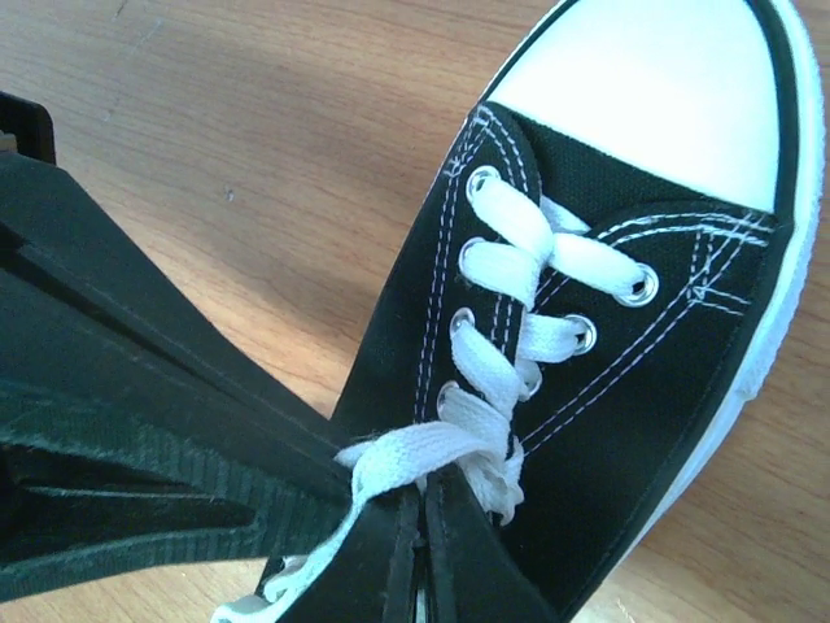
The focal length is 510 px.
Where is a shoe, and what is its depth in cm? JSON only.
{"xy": [589, 299], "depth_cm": 11.0}
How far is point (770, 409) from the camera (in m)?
0.124
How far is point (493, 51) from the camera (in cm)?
16.7
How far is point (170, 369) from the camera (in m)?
0.075
